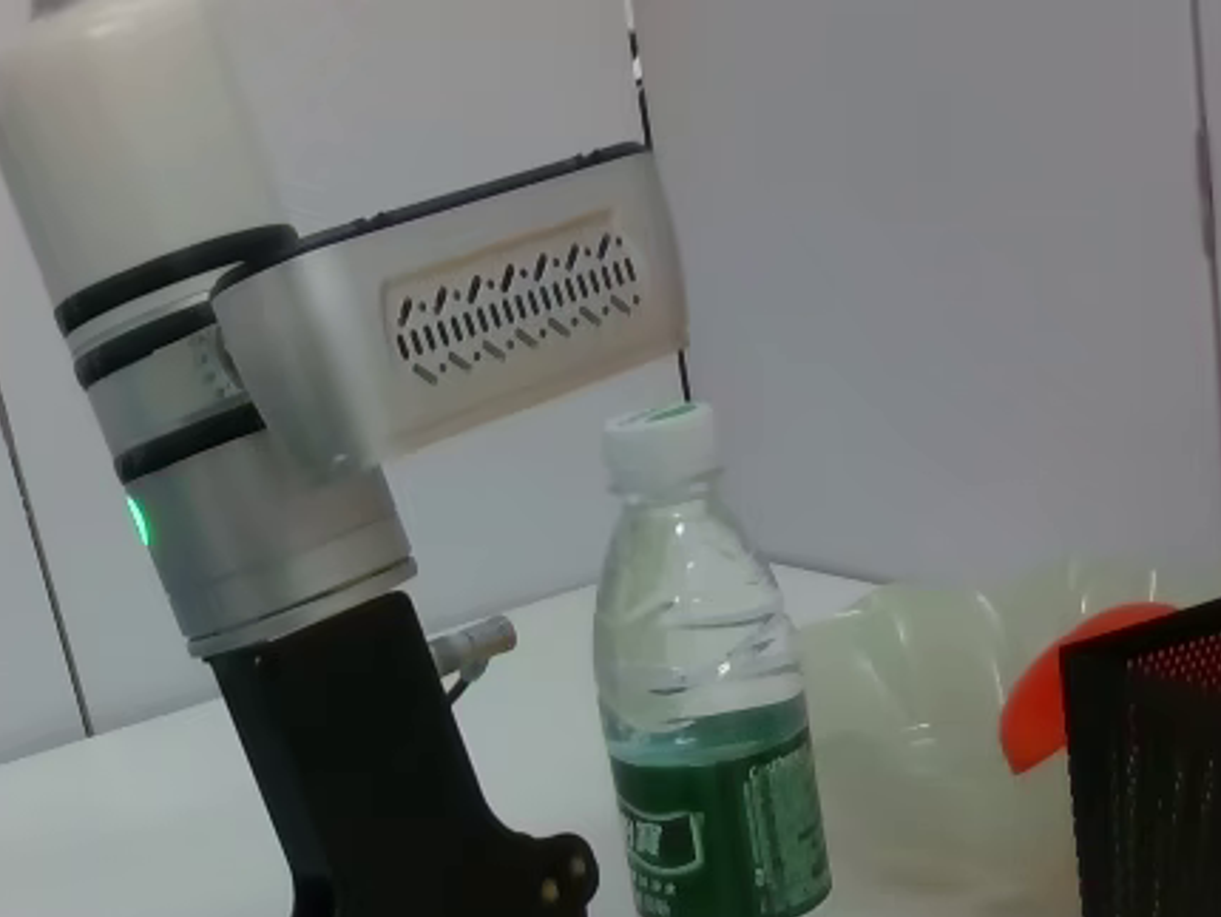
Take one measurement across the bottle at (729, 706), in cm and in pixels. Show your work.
Physical span: about 5.8 cm
Edges: (602, 725), (802, 696)
Span in the image = sqrt((802 - 602)^2 + (725 - 696)^2) = 202 px
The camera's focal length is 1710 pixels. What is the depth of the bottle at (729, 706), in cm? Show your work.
Distance from the camera = focal length * physical span / span in the image = 1710 * 5.8 / 202 = 49.1 cm
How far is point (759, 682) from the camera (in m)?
0.493
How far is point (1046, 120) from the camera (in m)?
0.725
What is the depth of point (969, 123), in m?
0.766
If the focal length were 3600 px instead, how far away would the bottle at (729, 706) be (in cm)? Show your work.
Distance from the camera = focal length * physical span / span in the image = 3600 * 5.8 / 202 = 103.4 cm
